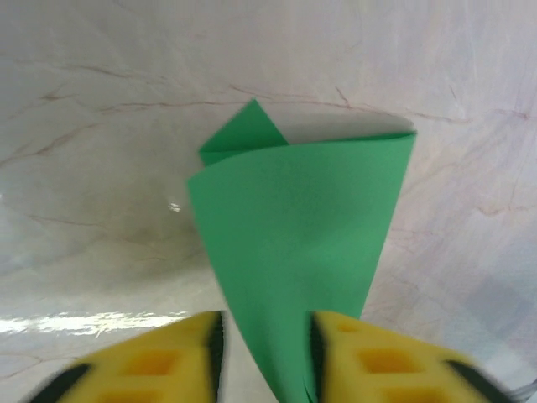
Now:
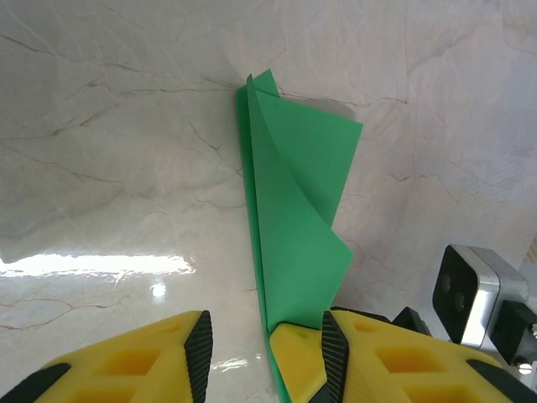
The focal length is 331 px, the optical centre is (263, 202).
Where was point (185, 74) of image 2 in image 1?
[199, 80]
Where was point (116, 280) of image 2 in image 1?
[97, 331]
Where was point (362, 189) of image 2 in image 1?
[436, 225]
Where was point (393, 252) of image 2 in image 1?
[458, 292]
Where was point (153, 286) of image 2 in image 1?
hidden
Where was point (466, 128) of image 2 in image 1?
out of view
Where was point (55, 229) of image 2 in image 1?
[12, 281]
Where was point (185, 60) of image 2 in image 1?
[199, 58]
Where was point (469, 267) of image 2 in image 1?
moved
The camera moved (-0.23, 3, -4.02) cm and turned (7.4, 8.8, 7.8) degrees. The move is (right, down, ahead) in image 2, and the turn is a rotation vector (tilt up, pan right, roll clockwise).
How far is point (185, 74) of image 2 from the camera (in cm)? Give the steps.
Match in image 1: (199, 80)
Lens distortion: small
Corrected for the turn = (199, 80) rotated by (-7.4, -8.8, -7.8) degrees = (134, 135)
Disparity in y = 135 - 74 = 61 px
Pixels from centre = 135 - 202 = -67 px
Depth = (focal length * move down - pixels from centre * move ahead) / disparity = (331 * 3 - (-67) * (-4.02)) / 61 = (993 - 269.34) / 61 = 723.66 / 61 = 11.9 cm
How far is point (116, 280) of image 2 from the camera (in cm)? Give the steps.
Match in image 1: (97, 331)
Lens distortion: small
Corrected for the turn = (97, 331) rotated by (-7.4, -8.8, -7.8) degrees = (39, 428)
Disparity in y = 428 - 280 = 148 px
Pixels from centre = 428 - 202 = 226 px
Depth = (focal length * move down - pixels from centre * move ahead) / disparity = (331 * 3 - 226 * (-4.02)) / 148 = (993 - (-908.52)) / 148 = 1901.52 / 148 = 12.8 cm
